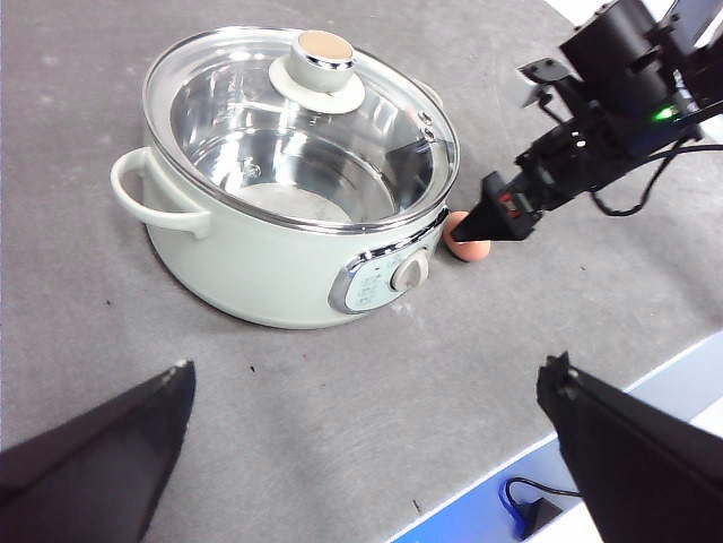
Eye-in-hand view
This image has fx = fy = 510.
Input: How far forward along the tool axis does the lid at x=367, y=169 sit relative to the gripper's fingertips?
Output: 0.396 m
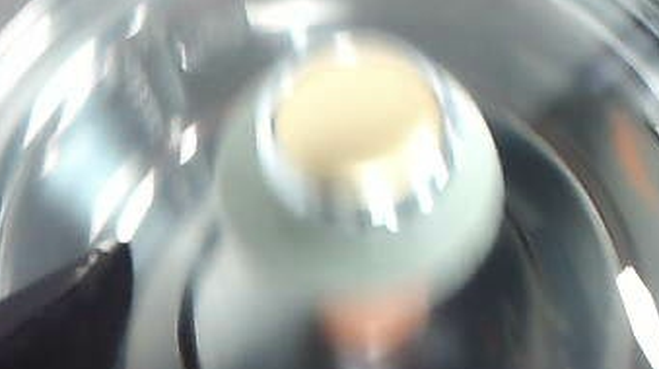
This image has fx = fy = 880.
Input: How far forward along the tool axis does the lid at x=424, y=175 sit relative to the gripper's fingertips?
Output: 0.077 m
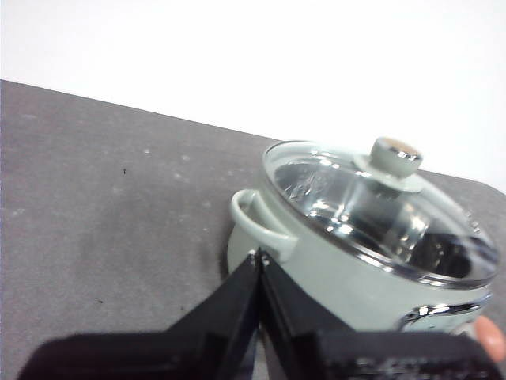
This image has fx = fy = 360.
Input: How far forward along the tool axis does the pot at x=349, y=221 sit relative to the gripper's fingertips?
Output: 0.293 m
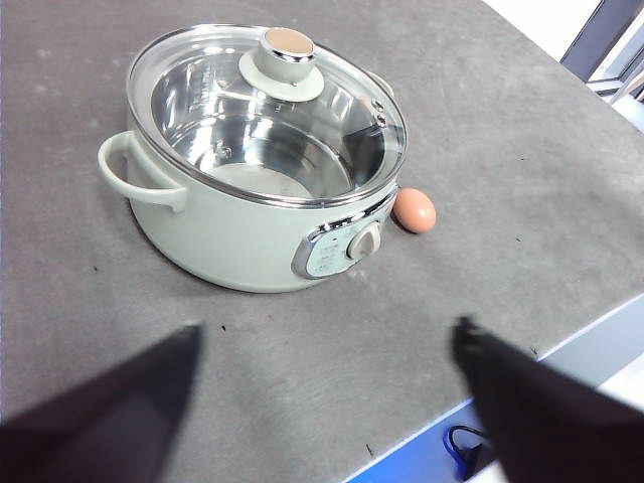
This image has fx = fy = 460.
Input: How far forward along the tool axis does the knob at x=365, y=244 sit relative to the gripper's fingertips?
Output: 0.253 m
